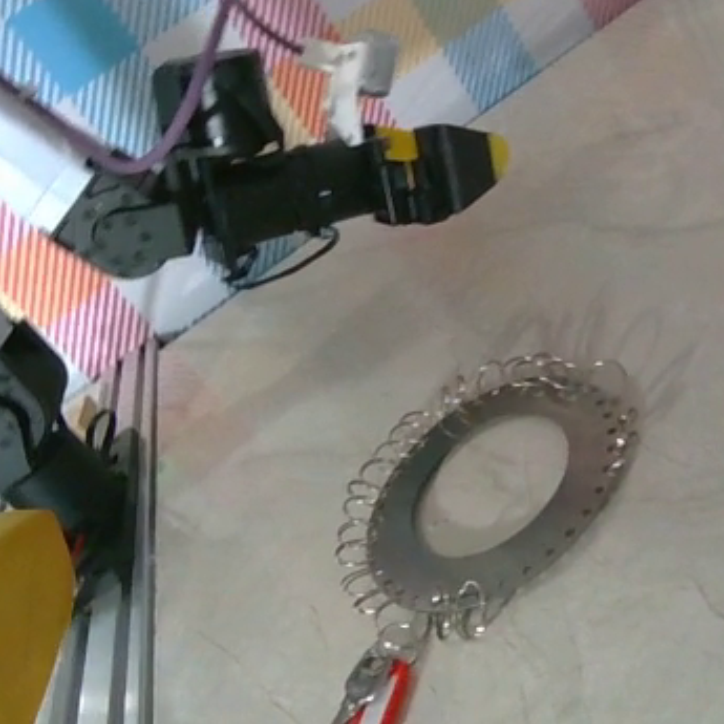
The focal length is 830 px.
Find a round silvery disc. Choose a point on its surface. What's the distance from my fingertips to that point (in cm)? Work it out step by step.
Where the fingertips would meet: at (477, 555), depth ≈ 9.3 cm
Round silvery disc: at (592, 414), depth ≈ 39.5 cm
Forward = object depth − fingertip depth = 39.5 − 9.3 = 30.2 cm
Right of the fingertips ≈ 6.0 cm
Down from the fingertips ≈ 4.6 cm
Total distance = √(forward² + right² + down²) = √(30.2² + 6.0² + 4.6²) = 31.1 cm
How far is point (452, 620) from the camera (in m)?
0.34
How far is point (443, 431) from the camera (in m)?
0.45
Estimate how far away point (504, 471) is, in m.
0.40
